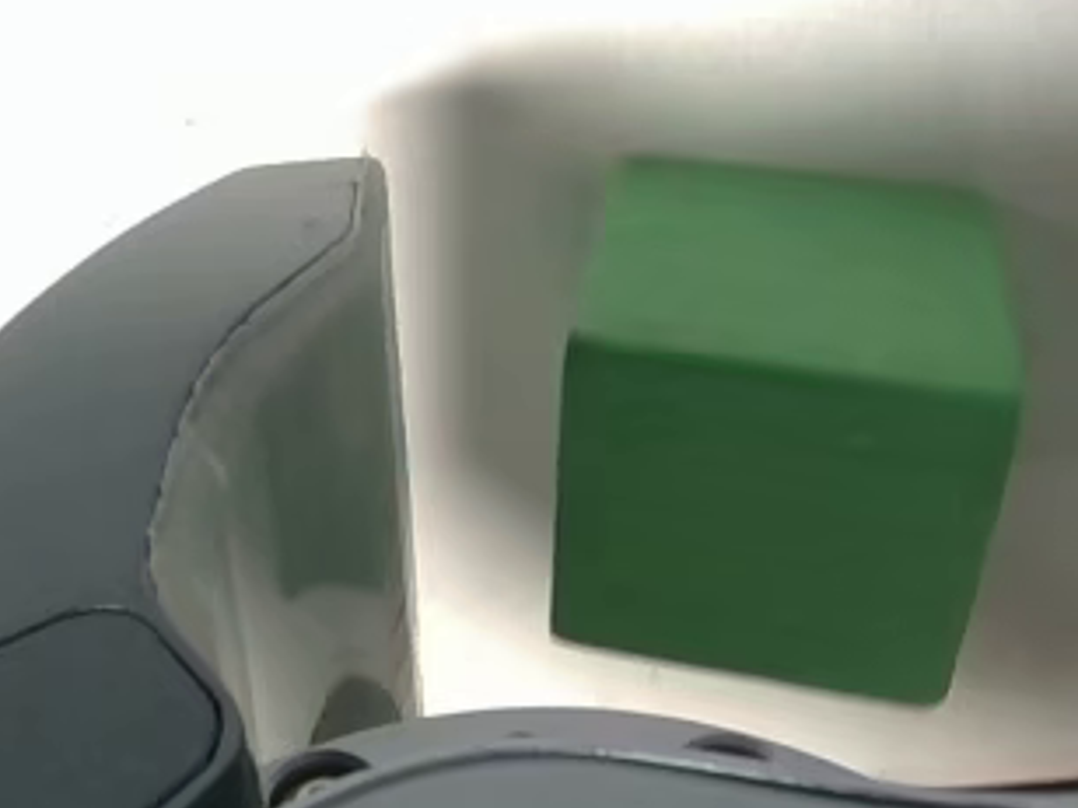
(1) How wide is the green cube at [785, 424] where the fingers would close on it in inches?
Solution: 1.6 inches
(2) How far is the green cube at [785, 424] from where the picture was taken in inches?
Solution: 4.9 inches
